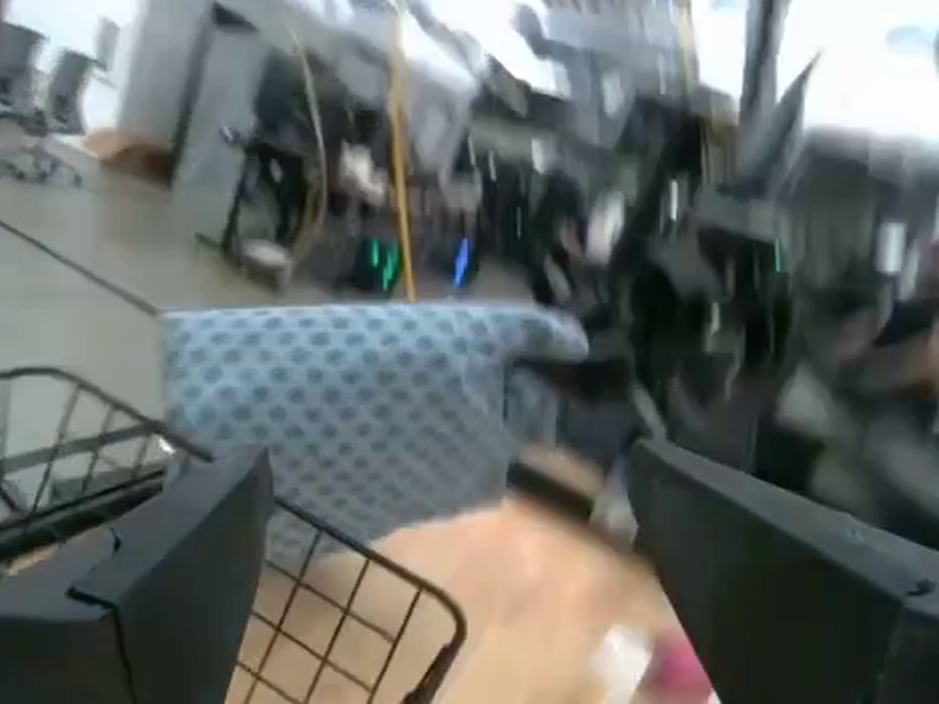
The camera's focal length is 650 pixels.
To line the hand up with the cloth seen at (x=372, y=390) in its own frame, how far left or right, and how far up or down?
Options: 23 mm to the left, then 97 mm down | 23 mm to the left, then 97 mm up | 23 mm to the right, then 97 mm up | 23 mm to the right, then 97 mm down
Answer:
23 mm to the left, then 97 mm down
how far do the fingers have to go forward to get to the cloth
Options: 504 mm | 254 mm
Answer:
254 mm
